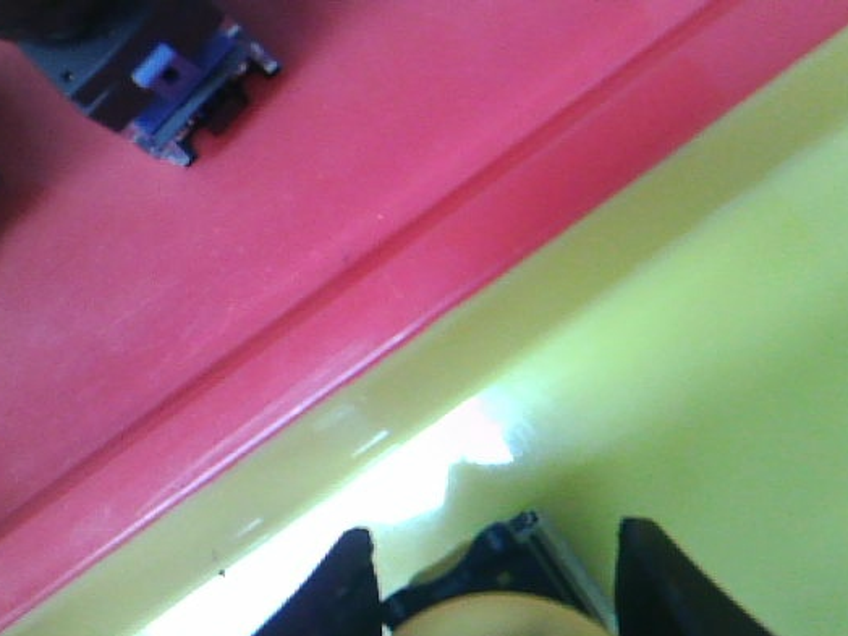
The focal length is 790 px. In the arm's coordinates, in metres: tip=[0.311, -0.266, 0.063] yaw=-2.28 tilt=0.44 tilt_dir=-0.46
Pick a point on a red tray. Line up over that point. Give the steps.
Red tray: at (170, 311)
Spot straight below the gripper: (512, 588)
Error right in the picture: about -0.078 m
Error up in the picture: about 0.049 m
Picture right, in the arm's axes = (cos(yaw), sin(yaw)) = (cos(-2.28), sin(-2.28)) = (-0.651, -0.759)
Picture up, in the arm's axes = (-sin(yaw), cos(yaw)) = (0.759, -0.651)
Move = error right * picture right + error up * picture up = -0.078 * (-0.651, -0.759) + 0.049 * (0.759, -0.651) = (0.088, 0.027) m
Goal = tip + move = (0.311, -0.266) + (0.088, 0.027) = (0.399, -0.239) m
Length of the move = sqrt(0.088^2 + 0.027^2) = 0.092 m
Lined up before the move (within 0.02 m)? 0.092 >= 0.02, so no
